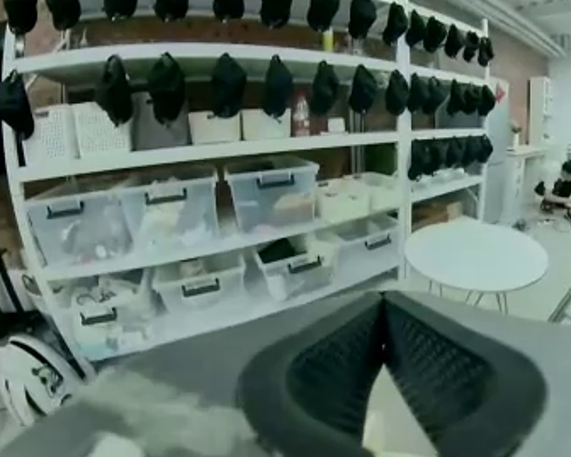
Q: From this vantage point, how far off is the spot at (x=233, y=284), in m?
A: The depth is 1.337 m.
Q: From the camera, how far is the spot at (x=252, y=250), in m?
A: Looks like 1.518 m.
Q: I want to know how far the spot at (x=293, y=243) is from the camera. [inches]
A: Maybe 63.2 in.
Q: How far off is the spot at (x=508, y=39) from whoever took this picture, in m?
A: Looks like 2.005 m.
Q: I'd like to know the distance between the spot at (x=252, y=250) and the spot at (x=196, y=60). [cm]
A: ~100.2 cm
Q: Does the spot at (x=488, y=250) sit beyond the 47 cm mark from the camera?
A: Yes
